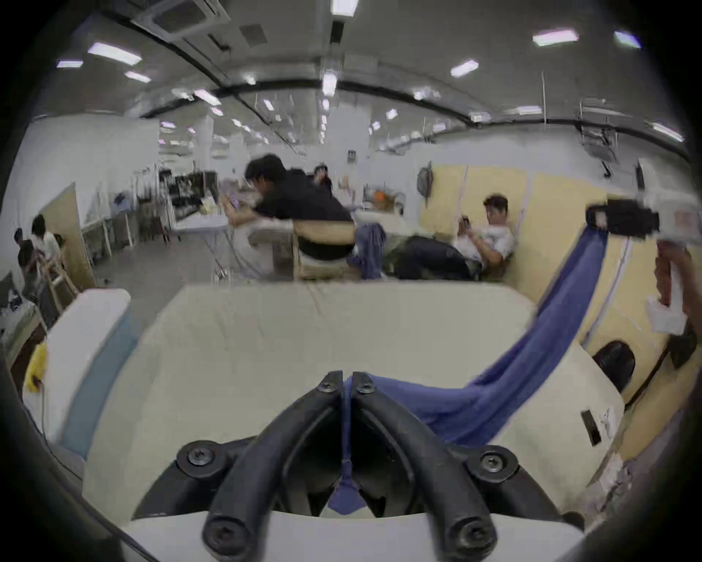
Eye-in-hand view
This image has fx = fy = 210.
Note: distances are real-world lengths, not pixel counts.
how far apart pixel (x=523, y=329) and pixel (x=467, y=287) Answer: Approx. 0.417 metres.
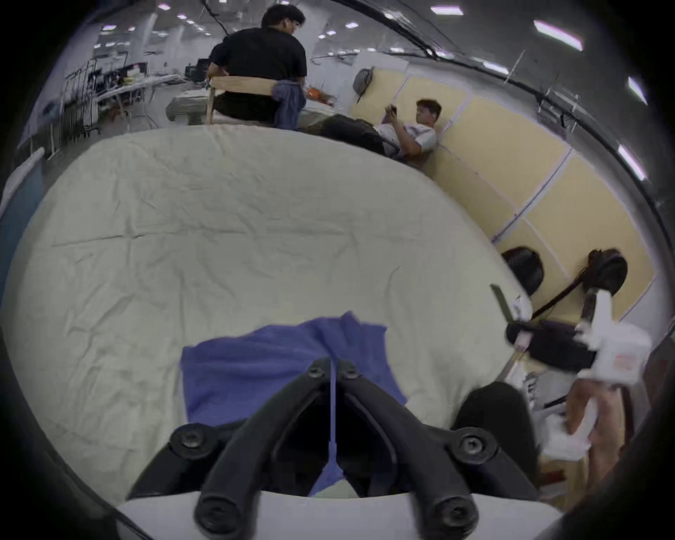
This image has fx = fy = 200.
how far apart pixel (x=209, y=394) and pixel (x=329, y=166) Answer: Approx. 0.701 metres.
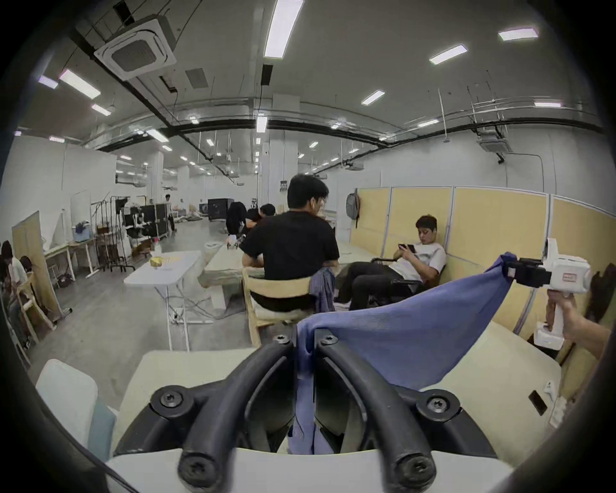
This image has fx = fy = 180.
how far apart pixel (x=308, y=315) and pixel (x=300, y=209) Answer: Approx. 0.678 metres.
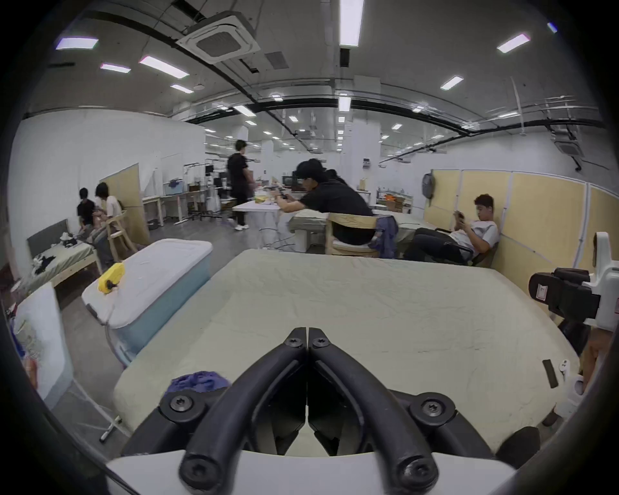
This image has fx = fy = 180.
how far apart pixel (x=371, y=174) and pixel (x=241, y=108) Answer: Approx. 5.028 metres.
